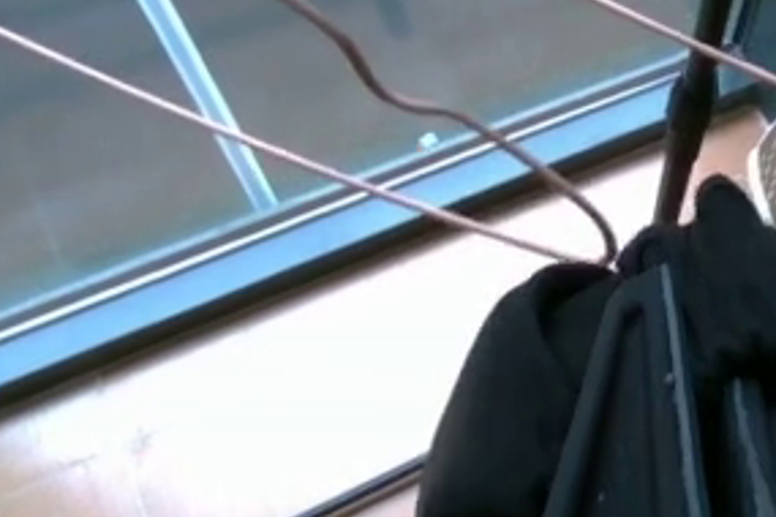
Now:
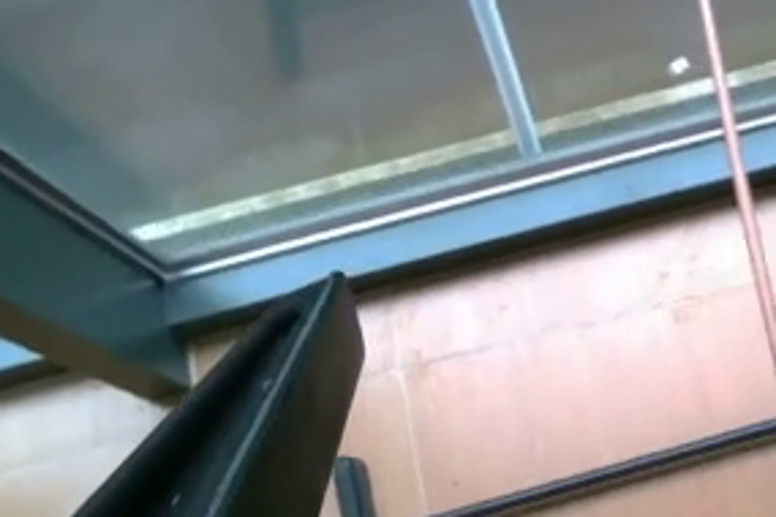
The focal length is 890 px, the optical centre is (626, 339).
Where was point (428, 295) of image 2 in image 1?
[141, 370]
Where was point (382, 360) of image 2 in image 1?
[102, 441]
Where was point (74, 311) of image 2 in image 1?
out of view
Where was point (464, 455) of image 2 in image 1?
[197, 514]
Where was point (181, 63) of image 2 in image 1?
out of view
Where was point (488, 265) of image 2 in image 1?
[199, 332]
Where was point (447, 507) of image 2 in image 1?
out of view
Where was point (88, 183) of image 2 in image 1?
out of view
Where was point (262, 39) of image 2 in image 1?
out of view
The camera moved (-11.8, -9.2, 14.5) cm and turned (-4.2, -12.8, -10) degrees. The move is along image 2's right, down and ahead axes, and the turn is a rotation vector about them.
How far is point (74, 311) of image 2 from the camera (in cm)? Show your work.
In image 1: out of view, so can't triangulate
Depth ~ 105.2 cm
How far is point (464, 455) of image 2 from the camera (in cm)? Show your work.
In image 1: (197, 514)
Lens distortion: small
Without the rotation = (197, 514) rotated by (4.2, 12.8, 10) degrees = (408, 382)
Disparity in y = 382 - 455 = -73 px
Pixels from centre = 382 - 339 = 43 px
Depth = (focal length * move down - pixels from centre * move ahead) / disparity = (890 * (-9.2) - 43 * 14.5) / (-73) = (-8188 - 623.5) / (-73) = -8811.5 / (-73) = 120.7 cm
